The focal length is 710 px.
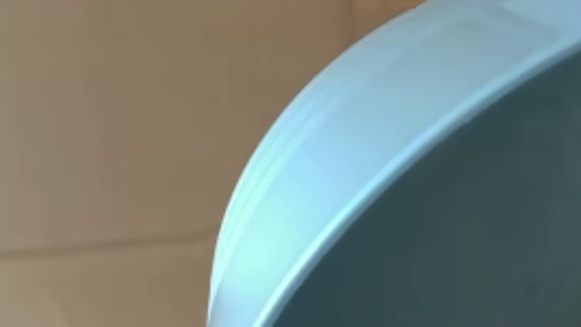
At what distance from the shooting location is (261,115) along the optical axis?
556 millimetres

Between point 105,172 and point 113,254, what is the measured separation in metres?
0.068

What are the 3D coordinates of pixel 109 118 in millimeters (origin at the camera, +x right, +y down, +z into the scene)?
(-137, -34, 520)

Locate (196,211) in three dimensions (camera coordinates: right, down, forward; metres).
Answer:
(-0.077, 0.038, 0.562)

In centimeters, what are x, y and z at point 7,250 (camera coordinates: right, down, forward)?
(-21.8, 6.7, 52.4)

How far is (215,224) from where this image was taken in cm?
56.9

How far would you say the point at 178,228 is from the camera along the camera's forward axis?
56.2 cm

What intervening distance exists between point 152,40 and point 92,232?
6.22 inches

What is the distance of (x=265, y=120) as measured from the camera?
21.98 inches

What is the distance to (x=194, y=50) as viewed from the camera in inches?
20.65

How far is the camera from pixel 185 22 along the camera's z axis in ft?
1.694

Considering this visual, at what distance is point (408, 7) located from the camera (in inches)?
18.83

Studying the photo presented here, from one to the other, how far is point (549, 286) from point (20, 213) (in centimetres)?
45.1

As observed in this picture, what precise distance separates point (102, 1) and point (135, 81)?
0.064 meters

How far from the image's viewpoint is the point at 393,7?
49.7cm

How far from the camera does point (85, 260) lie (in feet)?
1.789
